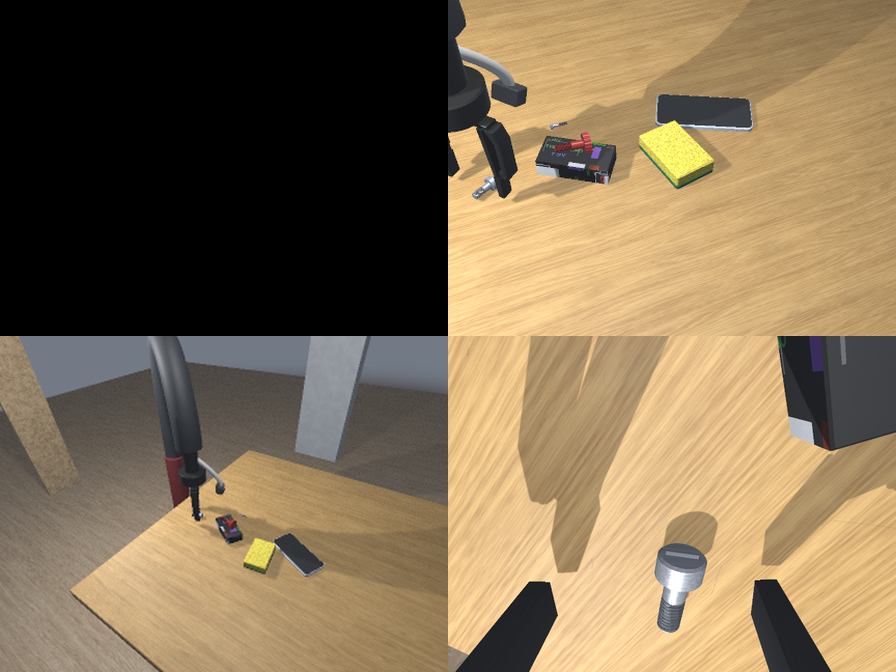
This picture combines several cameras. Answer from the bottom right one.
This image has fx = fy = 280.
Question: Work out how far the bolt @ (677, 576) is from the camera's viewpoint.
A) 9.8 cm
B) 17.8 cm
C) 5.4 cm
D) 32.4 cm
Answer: A

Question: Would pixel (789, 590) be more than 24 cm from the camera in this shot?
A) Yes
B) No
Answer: B

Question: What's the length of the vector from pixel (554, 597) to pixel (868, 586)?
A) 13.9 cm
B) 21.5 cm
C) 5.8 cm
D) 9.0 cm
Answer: A

